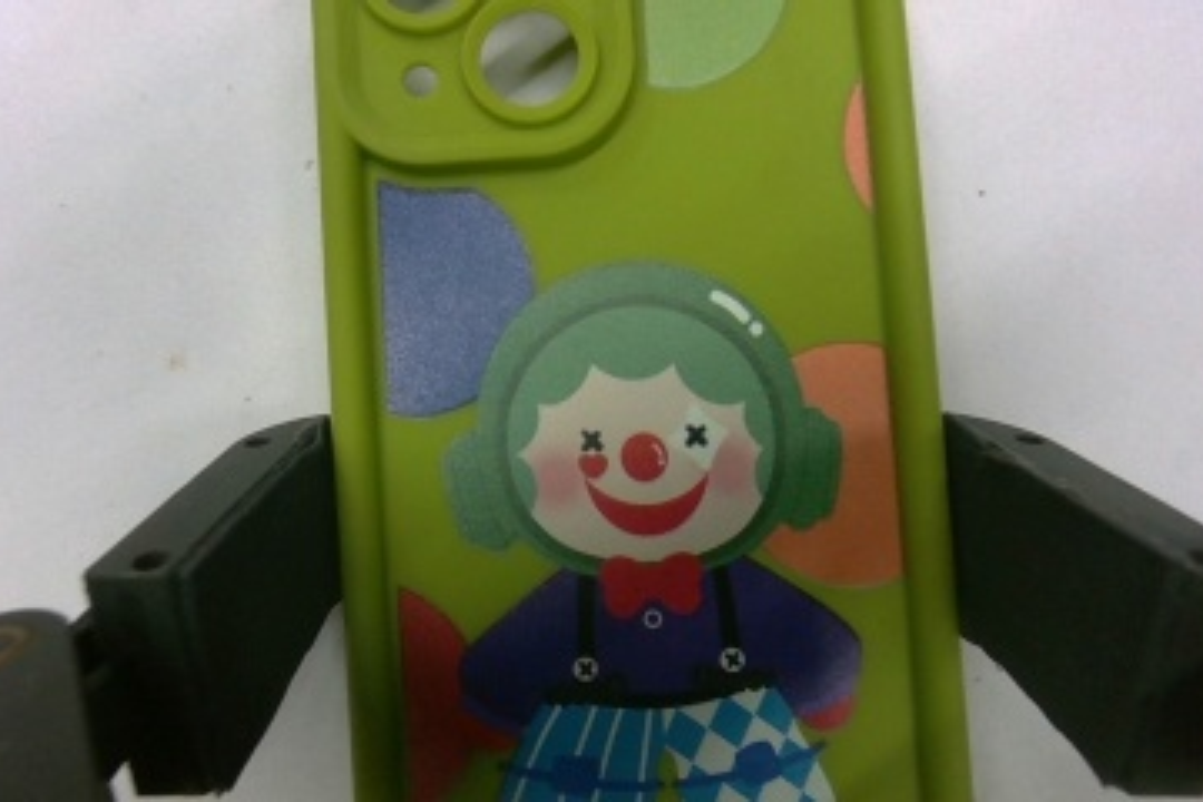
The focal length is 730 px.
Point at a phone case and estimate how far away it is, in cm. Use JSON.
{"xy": [643, 462], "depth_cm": 8.1}
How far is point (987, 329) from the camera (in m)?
0.10
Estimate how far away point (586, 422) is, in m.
0.08
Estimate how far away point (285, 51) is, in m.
0.11
